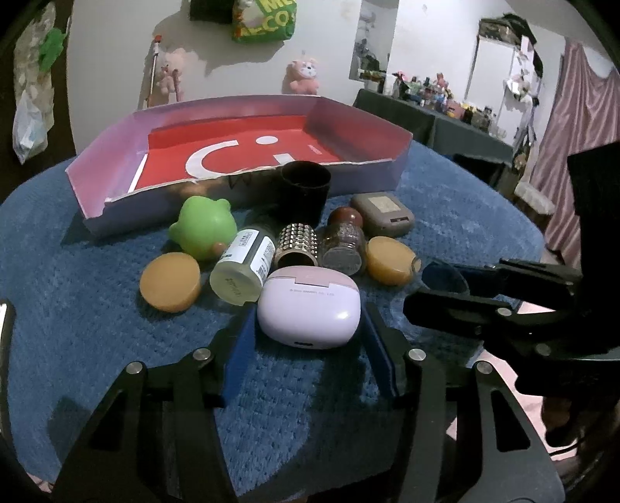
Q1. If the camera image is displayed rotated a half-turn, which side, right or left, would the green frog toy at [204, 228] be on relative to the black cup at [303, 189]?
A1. Right

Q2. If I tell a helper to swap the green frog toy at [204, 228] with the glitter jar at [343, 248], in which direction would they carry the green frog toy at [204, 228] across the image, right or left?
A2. Right

